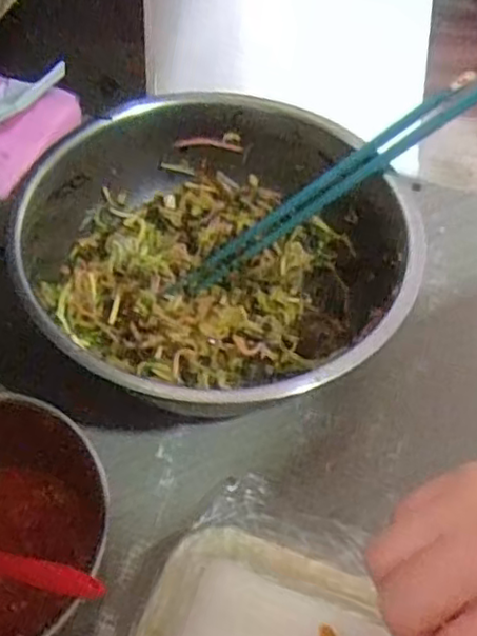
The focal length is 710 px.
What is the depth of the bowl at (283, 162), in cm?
41.3
